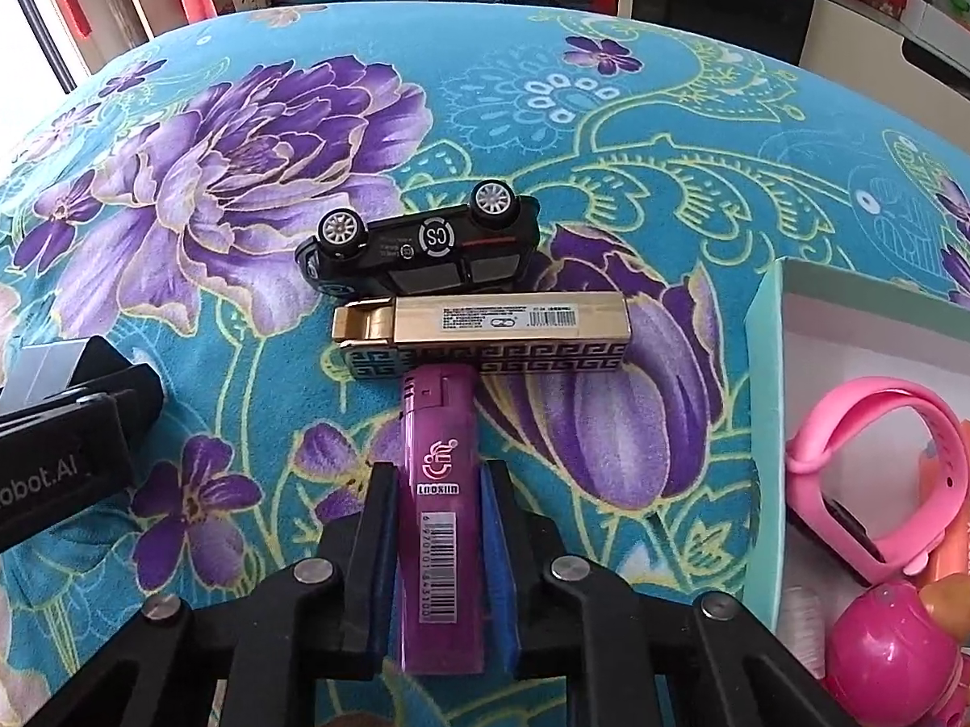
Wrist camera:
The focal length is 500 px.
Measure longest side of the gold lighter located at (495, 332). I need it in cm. 8.0 cm.
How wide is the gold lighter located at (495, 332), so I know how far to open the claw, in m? 0.021 m.
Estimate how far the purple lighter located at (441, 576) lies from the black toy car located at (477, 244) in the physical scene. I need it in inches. 3.4 in.
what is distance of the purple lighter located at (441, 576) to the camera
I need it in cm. 10.3 cm.
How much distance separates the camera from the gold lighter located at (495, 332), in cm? 12.7 cm.
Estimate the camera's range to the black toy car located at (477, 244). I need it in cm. 13.4 cm.
